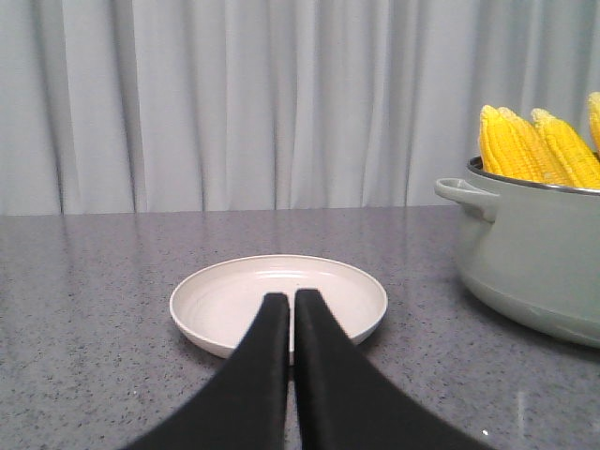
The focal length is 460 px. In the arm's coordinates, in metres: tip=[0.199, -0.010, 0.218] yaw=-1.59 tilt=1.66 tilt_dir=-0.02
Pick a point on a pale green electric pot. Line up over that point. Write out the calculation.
Pale green electric pot: at (528, 257)
Where the gripper would land: below the picture
Offset right in the picture ≈ 0.195 m
Offset up in the picture ≈ 0.237 m
Picture right, in the arm's axes = (cos(yaw), sin(yaw)) = (cos(-1.59), sin(-1.59)) = (-0.019, -1.000)
Picture up, in the arm's axes = (-sin(yaw), cos(yaw)) = (1.000, -0.019)
Move = offset right × picture right + offset up × picture up = 0.195 × (-0.019, -1.000) + 0.237 × (1.000, -0.019) = (0.233, -0.200) m
Target = tip + move = (0.199, -0.010) + (0.233, -0.200) = (0.432, -0.210) m
Length of the move = √(0.233² + (-0.200)²) = 0.307 m
Lined up already (within 0.02 m)? 0.307 ≥ 0.02, so no
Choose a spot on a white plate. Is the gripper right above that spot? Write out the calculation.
White plate: at (216, 304)
Where the gripper would land: below the picture
Offset right in the picture ≈ -0.065 m
Offset up in the picture ≈ 0.291 m
Picture right, in the arm's axes = (cos(yaw), sin(yaw)) = (cos(-1.59), sin(-1.59)) = (-0.019, -1.000)
Picture up, in the arm's axes = (-sin(yaw), cos(yaw)) = (1.000, -0.019)
Move = offset right × picture right + offset up × picture up = -0.065 × (-0.019, -1.000) + 0.291 × (1.000, -0.019) = (0.292, 0.059) m
Target = tip + move = (0.199, -0.010) + (0.292, 0.059) = (0.491, 0.049) m
Length of the move = √(0.292² + 0.059²) = 0.298 m
Lined up (within 0.02 m)? 0.298 ≥ 0.02, so no
